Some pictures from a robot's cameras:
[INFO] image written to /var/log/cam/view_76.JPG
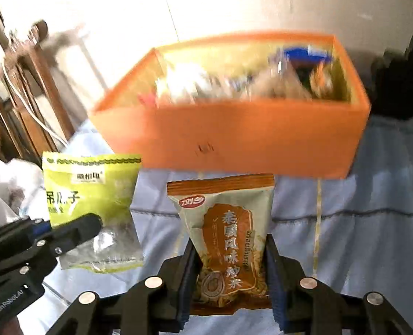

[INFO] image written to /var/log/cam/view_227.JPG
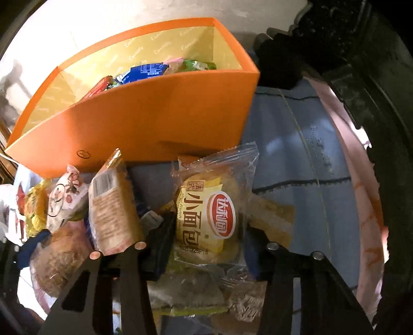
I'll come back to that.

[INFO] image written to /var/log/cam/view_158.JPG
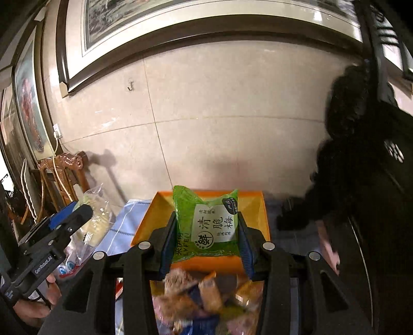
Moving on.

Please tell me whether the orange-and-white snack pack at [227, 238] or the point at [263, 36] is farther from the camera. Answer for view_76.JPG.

The point at [263, 36]

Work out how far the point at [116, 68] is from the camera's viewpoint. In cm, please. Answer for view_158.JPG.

33.7 cm

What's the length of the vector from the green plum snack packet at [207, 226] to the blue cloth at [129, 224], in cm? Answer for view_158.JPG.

53.7 cm

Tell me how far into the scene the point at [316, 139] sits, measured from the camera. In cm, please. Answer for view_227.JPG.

20.1 cm

